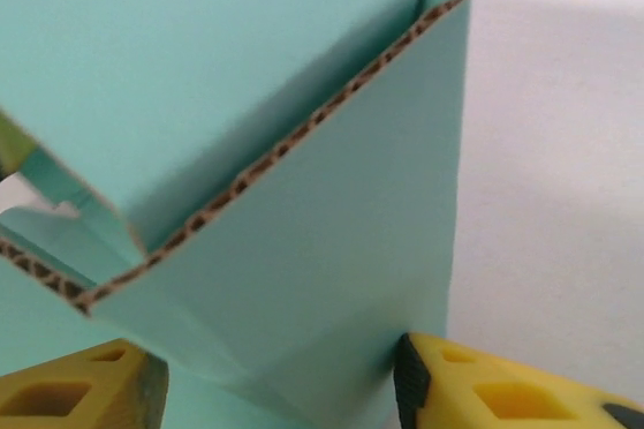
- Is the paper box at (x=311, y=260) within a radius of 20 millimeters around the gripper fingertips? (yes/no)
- No
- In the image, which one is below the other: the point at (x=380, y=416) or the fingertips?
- The point at (x=380, y=416)
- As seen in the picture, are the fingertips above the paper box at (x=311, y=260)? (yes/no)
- No
